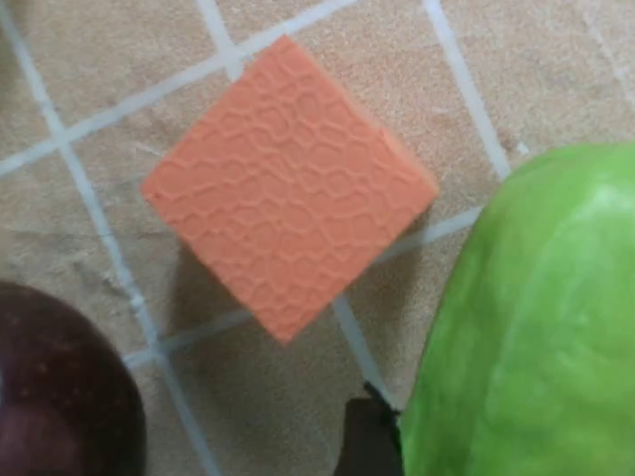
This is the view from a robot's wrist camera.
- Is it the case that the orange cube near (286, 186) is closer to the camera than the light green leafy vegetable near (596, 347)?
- No
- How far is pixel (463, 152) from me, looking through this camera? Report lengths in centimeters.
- That's 15.9cm.
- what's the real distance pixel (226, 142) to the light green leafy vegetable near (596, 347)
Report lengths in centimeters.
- Straight line: 6.4cm.
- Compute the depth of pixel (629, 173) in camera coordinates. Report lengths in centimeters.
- Maybe 11.7cm.
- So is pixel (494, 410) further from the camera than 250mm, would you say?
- No
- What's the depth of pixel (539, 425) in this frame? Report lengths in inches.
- The depth is 4.3in.
